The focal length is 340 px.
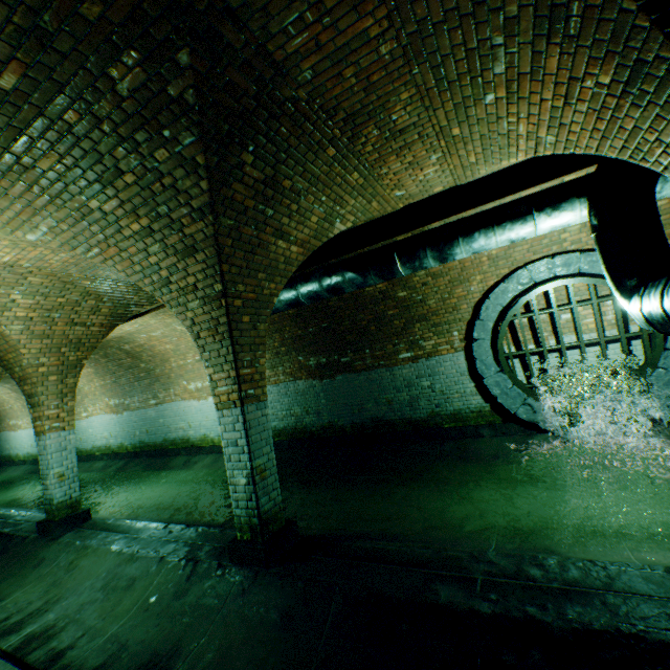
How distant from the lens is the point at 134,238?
3688 millimetres

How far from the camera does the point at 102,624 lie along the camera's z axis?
149 inches

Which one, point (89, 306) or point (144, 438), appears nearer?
point (89, 306)

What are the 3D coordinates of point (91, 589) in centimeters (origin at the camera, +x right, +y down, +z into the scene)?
(-322, 337, 443)

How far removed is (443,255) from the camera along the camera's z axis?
529cm

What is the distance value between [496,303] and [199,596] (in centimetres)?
677

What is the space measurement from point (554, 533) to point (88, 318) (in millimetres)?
8333

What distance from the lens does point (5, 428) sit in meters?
19.0

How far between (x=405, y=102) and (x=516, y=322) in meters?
5.35

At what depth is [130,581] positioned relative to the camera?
14.2ft

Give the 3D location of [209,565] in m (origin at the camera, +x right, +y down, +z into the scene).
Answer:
(-1.50, 2.78, 4.03)

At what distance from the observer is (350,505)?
6.18 meters

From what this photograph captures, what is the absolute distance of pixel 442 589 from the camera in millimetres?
2910

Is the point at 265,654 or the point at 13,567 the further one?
the point at 13,567

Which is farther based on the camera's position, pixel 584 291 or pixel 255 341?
pixel 584 291

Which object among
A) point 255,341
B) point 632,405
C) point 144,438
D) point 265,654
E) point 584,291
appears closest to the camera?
point 265,654

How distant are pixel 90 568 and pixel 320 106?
665 centimetres

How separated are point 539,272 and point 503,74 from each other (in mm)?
4593

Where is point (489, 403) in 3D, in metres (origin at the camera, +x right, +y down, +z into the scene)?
(3.37, 1.50, 7.31)

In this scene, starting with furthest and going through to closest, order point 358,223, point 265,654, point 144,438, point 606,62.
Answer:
point 144,438 > point 358,223 > point 265,654 > point 606,62

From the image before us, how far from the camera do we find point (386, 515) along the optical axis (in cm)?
551

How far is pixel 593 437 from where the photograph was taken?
6.20 m

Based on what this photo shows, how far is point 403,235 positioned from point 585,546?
5.29 metres
